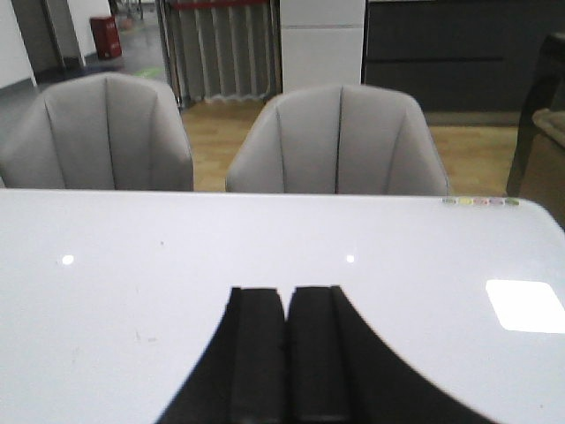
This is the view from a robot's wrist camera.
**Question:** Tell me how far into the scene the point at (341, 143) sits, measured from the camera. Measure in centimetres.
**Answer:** 101.2 cm

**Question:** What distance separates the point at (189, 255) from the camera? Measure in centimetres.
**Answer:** 70.7 cm

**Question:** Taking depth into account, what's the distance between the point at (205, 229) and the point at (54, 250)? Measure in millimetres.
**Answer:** 251 mm

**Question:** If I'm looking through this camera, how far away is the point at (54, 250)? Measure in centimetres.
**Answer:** 73.5 cm

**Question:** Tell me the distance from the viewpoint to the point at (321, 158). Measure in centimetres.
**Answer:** 102.0 cm

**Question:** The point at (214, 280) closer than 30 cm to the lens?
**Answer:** no

